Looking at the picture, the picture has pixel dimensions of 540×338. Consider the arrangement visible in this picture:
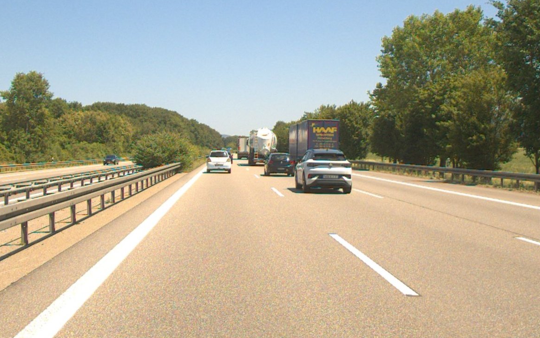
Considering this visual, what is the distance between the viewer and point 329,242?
12.8 metres

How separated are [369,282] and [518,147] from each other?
45052 millimetres

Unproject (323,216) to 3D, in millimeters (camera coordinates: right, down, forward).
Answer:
(1252, 1073, 17807)

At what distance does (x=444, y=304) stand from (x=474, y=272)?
2.36 meters

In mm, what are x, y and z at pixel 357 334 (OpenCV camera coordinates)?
(752, 1351, 6537)

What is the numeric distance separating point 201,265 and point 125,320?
333 centimetres

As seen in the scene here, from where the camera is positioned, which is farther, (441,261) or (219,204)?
(219,204)

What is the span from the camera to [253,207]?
799 inches

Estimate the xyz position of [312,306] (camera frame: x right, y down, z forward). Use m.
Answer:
(0.41, 1.29, 7.47)

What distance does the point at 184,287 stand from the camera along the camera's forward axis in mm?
8340

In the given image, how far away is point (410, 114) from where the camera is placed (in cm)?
6912

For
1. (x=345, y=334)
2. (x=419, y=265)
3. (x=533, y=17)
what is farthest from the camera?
(x=533, y=17)

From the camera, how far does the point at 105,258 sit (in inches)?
415

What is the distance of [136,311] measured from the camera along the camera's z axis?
7104 millimetres

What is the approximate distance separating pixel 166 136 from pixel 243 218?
3468 centimetres

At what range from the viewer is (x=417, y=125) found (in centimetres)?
6819

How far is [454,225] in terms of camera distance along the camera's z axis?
639 inches

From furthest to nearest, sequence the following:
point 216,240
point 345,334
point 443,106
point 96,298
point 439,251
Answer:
point 443,106 > point 216,240 > point 439,251 > point 96,298 > point 345,334

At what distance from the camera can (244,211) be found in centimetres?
1898

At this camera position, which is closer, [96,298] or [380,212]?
[96,298]

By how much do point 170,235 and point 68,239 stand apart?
6.04 ft

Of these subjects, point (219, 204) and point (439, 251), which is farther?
point (219, 204)

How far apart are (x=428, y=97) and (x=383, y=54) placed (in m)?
8.61
